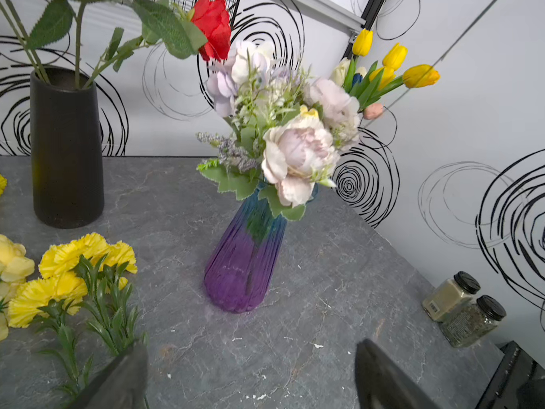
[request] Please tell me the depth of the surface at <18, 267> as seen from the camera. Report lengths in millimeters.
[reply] 289 mm
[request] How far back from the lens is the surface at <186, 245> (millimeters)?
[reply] 482 mm
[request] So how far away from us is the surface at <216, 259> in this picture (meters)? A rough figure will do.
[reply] 0.39 m
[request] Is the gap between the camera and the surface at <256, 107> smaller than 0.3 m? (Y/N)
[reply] Y
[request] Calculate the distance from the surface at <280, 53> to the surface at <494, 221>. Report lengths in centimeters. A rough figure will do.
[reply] 64 cm
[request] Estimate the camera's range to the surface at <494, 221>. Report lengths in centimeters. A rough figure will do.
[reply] 65 cm
